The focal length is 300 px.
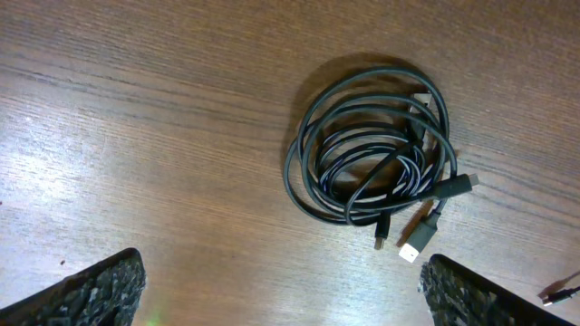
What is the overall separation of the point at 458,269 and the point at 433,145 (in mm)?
132

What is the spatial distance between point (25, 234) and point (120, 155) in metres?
0.122

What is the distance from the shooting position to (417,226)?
0.765 feet

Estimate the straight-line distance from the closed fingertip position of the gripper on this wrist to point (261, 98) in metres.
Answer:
0.116

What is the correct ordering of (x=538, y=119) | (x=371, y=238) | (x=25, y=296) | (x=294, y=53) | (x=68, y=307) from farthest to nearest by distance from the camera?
(x=25, y=296)
(x=371, y=238)
(x=538, y=119)
(x=294, y=53)
(x=68, y=307)

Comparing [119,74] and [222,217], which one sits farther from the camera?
[222,217]

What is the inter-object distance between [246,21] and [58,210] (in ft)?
0.669

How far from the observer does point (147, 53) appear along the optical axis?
0.169 m

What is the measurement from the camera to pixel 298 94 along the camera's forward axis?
18.1 centimetres

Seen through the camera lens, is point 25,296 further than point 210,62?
Yes

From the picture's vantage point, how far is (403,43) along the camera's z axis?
0.547 feet

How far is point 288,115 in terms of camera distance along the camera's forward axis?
0.188 m

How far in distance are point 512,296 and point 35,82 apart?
24.7 centimetres

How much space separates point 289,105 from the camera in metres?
0.185

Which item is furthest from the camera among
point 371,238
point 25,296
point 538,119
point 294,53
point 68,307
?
point 25,296

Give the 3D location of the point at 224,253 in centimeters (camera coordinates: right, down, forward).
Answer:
(-5.6, 7.6, 24.9)

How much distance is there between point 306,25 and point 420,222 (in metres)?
0.169

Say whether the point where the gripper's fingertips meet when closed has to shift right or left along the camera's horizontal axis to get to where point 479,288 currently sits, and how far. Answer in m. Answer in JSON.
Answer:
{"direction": "right", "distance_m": 0.048}

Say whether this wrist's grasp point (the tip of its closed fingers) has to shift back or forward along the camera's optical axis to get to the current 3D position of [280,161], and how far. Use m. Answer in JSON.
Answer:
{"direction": "forward", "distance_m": 0.110}

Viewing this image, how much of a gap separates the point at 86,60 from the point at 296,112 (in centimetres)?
12.8

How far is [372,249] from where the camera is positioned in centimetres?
24.8

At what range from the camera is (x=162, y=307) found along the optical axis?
0.938 feet

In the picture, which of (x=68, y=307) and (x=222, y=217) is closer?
(x=68, y=307)

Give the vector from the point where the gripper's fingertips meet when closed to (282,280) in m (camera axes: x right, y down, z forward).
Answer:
(-0.007, 0.072, 0.171)

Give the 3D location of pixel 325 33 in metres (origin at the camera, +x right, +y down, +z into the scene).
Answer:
(0.020, -0.073, 0.164)

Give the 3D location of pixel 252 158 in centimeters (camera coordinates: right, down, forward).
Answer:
(-2.6, -0.4, 20.3)

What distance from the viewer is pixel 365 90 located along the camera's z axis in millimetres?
180
